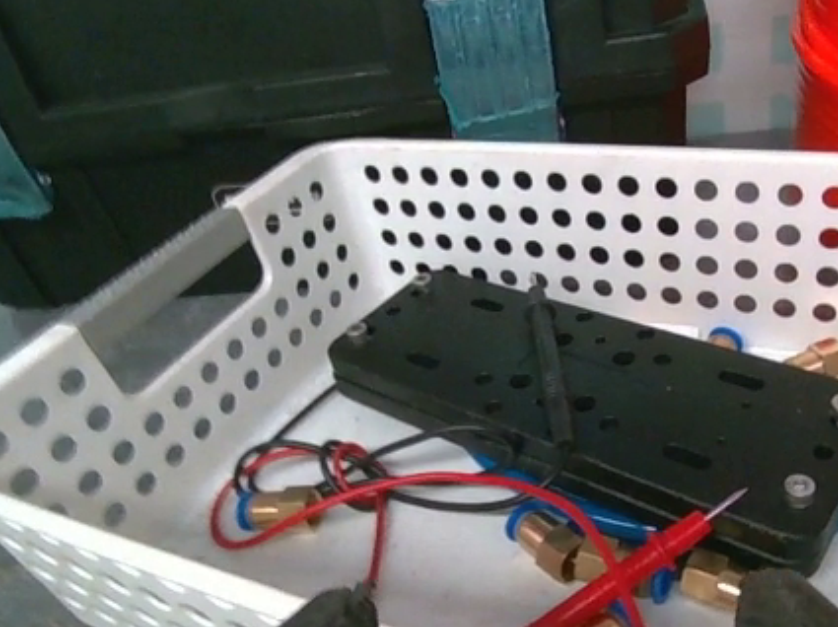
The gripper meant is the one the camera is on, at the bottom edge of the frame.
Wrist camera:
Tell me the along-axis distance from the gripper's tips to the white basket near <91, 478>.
13.4 centimetres
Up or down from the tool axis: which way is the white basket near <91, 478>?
down
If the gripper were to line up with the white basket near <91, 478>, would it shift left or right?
left
